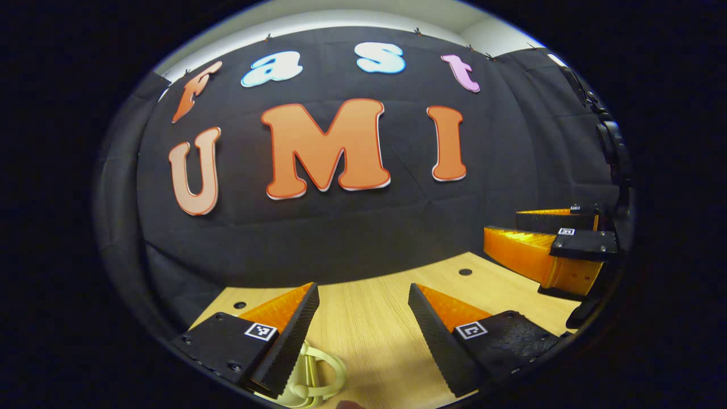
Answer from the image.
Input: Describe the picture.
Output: A fisheye view shows black-and-orange gripper fingers over a wooden table with a pale-yellow handled object, another gripper at the right, and colourful letters spelling "Fast UMI" on a black cloth backdrop.
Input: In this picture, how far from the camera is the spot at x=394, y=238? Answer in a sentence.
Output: The spot at x=394, y=238 appears at a camera distance of 61.9 centimeters.
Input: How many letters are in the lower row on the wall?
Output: Three letters
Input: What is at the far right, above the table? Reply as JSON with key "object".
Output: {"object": "another orange-and-black gripper"}
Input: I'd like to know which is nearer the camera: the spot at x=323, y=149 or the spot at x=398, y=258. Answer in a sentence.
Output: Measured from the camera, the closer of the spot at x=323, y=149 and the spot at x=398, y=258 is the spot at x=323, y=149.
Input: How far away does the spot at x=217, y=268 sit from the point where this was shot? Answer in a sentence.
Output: The distance between the lens and the spot at x=217, y=268 is 49.7 centimeters.
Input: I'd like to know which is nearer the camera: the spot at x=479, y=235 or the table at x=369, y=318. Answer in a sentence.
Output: Weighing the spot at x=479, y=235 against the table at x=369, y=318 for camera distance, the nearer is the table at x=369, y=318.
